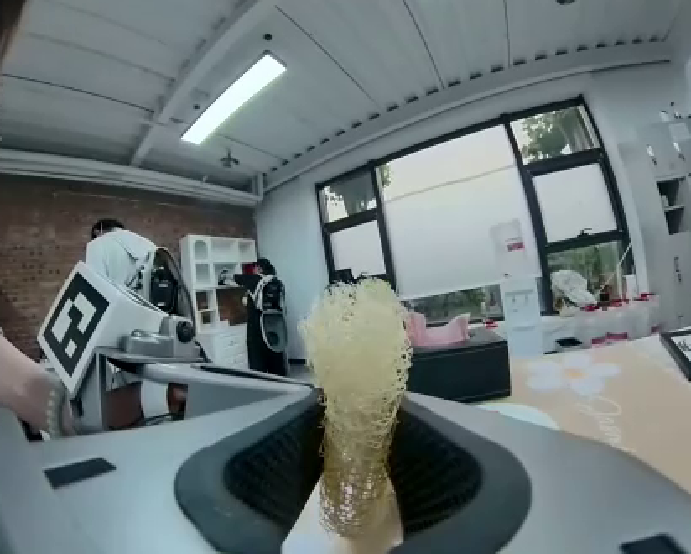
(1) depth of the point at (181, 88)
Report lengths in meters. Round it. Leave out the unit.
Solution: 1.6
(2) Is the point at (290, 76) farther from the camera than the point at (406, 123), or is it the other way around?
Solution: point at (406, 123)
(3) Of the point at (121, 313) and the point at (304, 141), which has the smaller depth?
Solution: point at (121, 313)
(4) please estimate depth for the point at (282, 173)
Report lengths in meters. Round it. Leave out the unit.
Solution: 3.5
